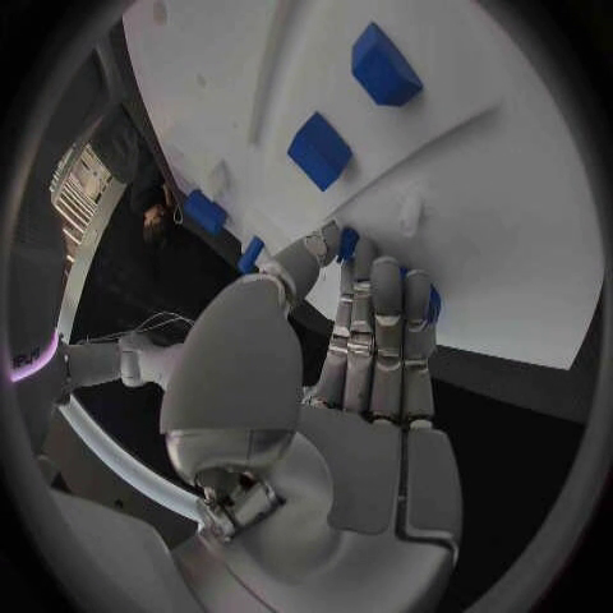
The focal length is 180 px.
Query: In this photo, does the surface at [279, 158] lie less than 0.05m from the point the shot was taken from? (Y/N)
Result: N
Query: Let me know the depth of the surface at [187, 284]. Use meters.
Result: 0.52m
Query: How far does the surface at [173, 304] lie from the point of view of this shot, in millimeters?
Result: 496mm
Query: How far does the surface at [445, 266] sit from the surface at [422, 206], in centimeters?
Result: 4cm
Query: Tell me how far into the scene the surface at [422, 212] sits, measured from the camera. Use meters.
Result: 0.07m
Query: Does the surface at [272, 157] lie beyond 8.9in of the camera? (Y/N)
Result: N
